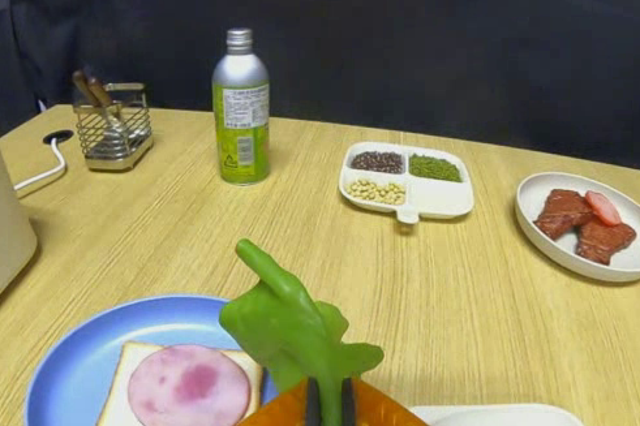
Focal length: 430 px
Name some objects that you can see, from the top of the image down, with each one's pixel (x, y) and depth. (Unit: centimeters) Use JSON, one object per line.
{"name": "green bottle", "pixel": [240, 81], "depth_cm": 42.2}
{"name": "metal wire basket", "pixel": [115, 137], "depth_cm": 48.5}
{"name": "white divided tray", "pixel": [424, 198], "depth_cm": 46.8}
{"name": "brown meat piece", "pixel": [565, 210], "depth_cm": 44.3}
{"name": "brown meat piece", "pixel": [597, 242], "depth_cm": 40.6}

